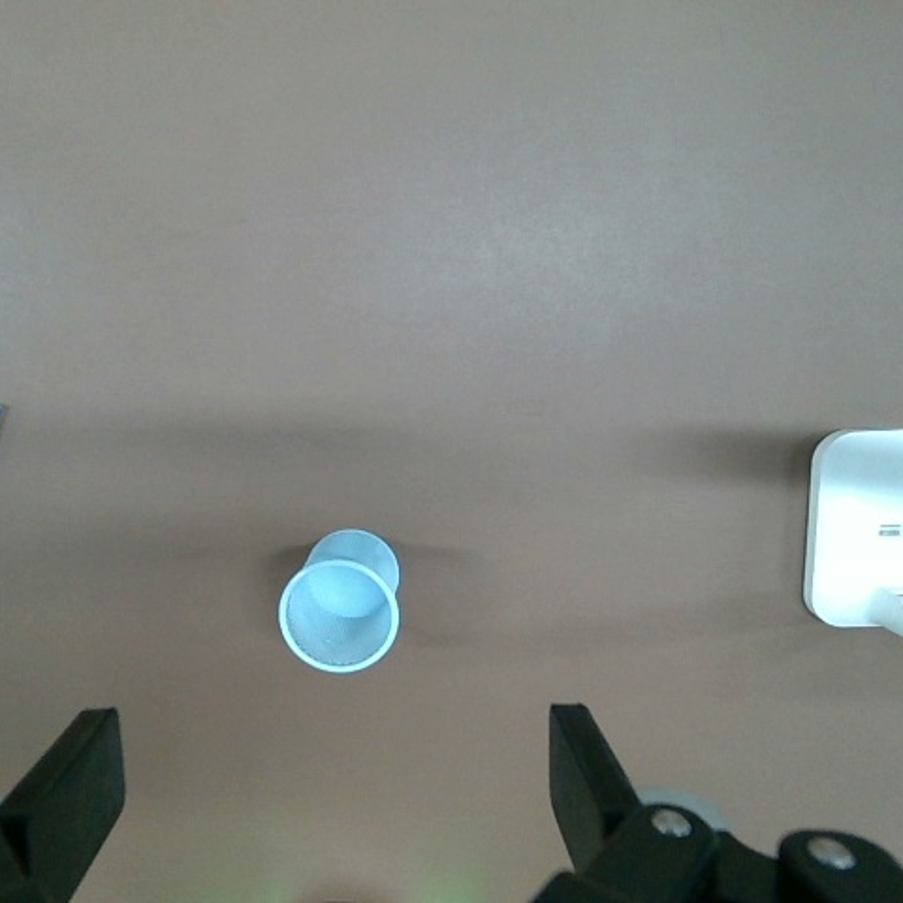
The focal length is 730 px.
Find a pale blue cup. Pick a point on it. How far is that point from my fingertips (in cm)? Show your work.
Where the fingertips would meet: at (336, 719), depth ≈ 16.4 cm
Pale blue cup: at (339, 616), depth ≈ 62.9 cm
Ahead = object depth − fingertip depth = 62.9 − 16.4 = 46.5 cm
Right of the fingertips ≈ -2.8 cm
Down from the fingertips ≈ 8.0 cm
Straight-line distance = √(ahead² + right² + down²) = √(46.5² + (-2.8)² + 8.0²) = 47.3 cm
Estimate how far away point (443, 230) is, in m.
0.584
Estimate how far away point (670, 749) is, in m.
0.657
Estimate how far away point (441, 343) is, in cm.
60.1
